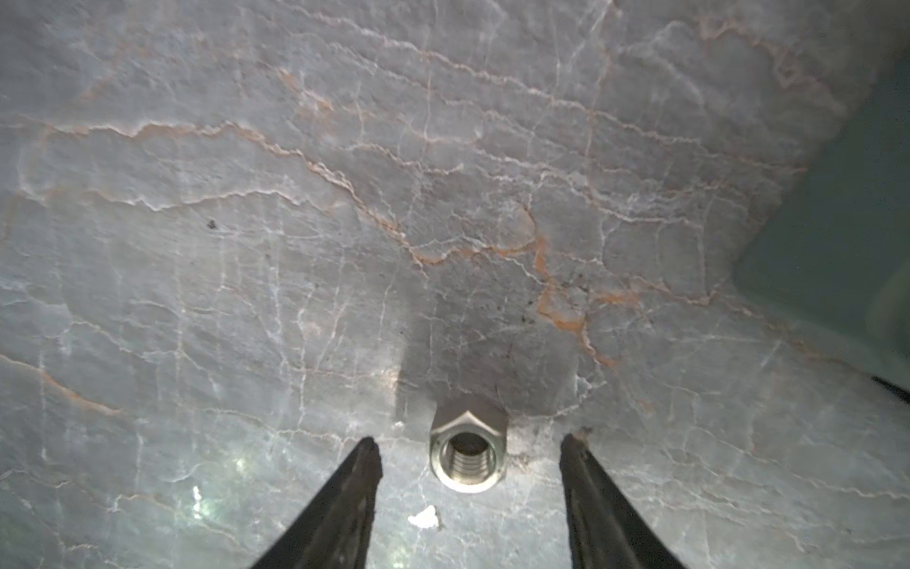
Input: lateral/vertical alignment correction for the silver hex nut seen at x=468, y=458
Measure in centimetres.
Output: Shift 0.2 cm to the right and 1.2 cm down.
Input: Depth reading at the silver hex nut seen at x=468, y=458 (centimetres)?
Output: Around 10.7 cm.
